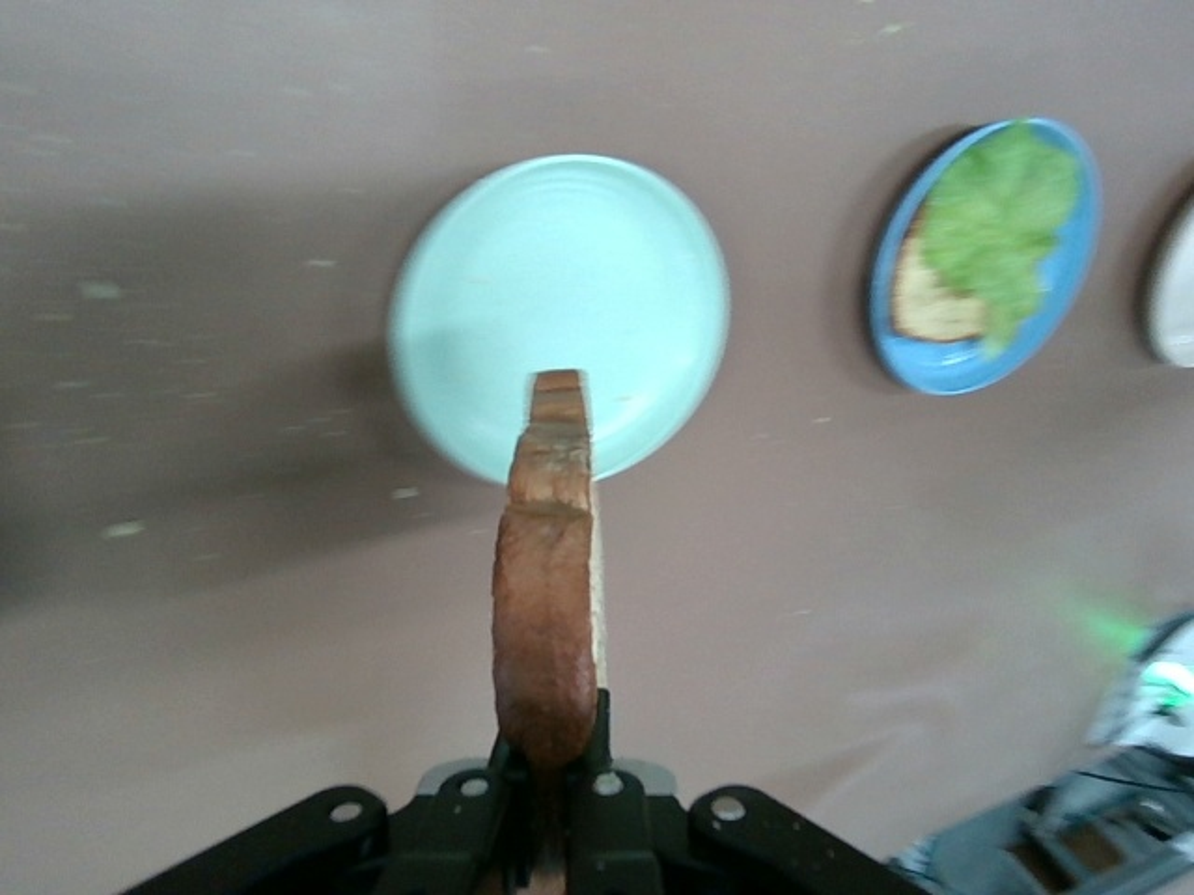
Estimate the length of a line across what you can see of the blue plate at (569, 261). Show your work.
Physical size ≈ 21.0 cm
Opposite edges: (391, 326), (728, 307)
Size in pixels = √((728 − 391)² + (326 − 307)²) = 338 px
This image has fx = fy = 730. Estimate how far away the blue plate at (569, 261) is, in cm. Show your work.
Depth = focal length × physical size / size in pixels = 730 × 21.0 / 338 = 45.4 cm
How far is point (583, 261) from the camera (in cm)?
42.5
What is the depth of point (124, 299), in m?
0.356
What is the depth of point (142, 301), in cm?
35.9
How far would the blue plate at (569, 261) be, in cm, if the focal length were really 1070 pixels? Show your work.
Depth = focal length × physical size / size in pixels = 1070 × 21.0 / 338 = 66.5 cm
